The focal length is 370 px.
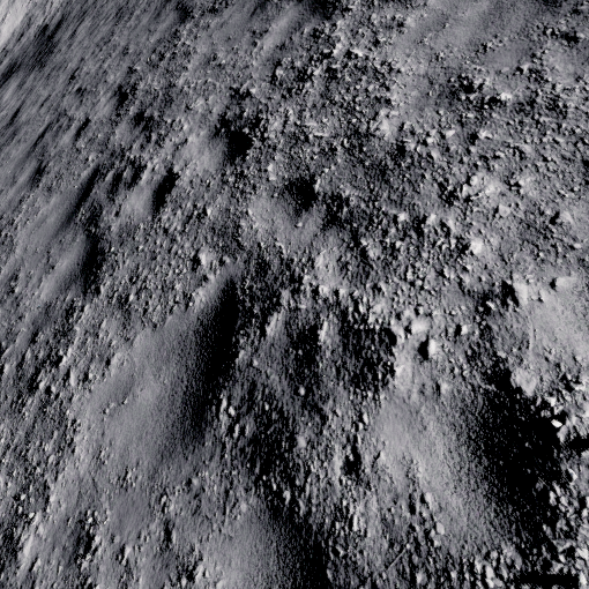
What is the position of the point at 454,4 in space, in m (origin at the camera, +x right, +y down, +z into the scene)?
(1.44, -2.60, 3.22)

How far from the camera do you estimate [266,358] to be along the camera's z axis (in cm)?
246

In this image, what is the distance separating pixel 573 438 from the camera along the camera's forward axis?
1.46 meters

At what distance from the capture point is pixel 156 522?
231 cm

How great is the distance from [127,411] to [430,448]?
7.39 ft

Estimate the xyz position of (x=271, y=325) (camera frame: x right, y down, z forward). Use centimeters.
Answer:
(-15, 21, 257)

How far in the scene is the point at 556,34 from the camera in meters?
2.49

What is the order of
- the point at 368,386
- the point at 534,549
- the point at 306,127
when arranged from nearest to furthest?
the point at 534,549
the point at 368,386
the point at 306,127

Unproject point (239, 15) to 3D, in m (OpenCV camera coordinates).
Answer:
(-0.82, -4.29, 5.77)

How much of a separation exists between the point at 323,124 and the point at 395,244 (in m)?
1.63

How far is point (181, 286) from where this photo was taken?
3288 millimetres

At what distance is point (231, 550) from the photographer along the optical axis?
1.99m

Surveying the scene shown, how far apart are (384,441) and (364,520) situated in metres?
0.36

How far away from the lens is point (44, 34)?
1547 cm

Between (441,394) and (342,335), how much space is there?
2.21 ft

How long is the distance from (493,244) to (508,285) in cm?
28

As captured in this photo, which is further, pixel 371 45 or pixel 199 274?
pixel 371 45

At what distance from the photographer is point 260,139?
12.4 ft

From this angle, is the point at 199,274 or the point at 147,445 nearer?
the point at 147,445

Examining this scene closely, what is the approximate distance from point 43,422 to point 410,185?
3.64 m

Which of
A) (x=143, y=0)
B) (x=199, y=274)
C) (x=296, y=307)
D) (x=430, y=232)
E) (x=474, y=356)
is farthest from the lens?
(x=143, y=0)

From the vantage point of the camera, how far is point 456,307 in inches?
77.3

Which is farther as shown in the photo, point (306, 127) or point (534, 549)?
point (306, 127)
